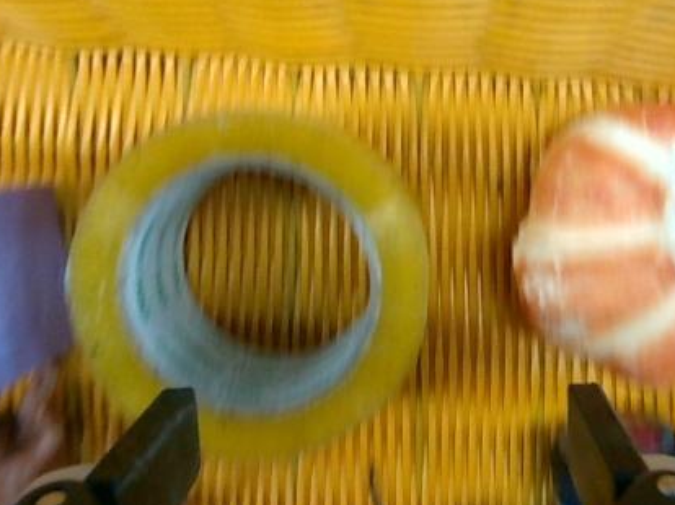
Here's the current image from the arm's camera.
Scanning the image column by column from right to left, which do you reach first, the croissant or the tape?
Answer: The croissant
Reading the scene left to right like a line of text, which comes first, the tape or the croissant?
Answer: The tape
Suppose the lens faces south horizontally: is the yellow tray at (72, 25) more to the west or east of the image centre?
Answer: East
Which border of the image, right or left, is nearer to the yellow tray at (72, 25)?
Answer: Left
